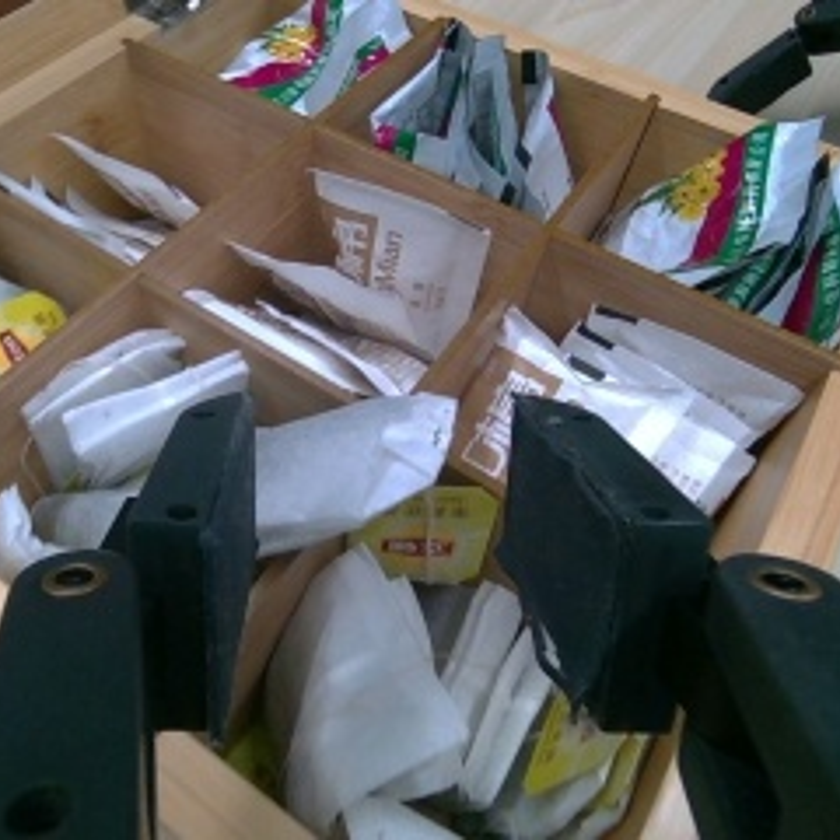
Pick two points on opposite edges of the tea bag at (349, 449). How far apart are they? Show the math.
Physical size ≈ 1.8 cm
Endpoints: (339, 411), (368, 519)
Apparent size = sqrt((368 - 339)^2 + (519 - 411)^2) = 112 px
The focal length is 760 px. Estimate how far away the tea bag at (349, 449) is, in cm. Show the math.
Depth = focal length * physical size / apparent size = 760 * 1.8 / 112 = 12.2 cm
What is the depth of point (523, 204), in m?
0.189
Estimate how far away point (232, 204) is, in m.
0.192
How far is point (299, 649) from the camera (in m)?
0.146
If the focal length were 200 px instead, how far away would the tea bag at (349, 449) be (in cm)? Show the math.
Depth = focal length * physical size / apparent size = 200 * 1.8 / 112 = 3.2 cm
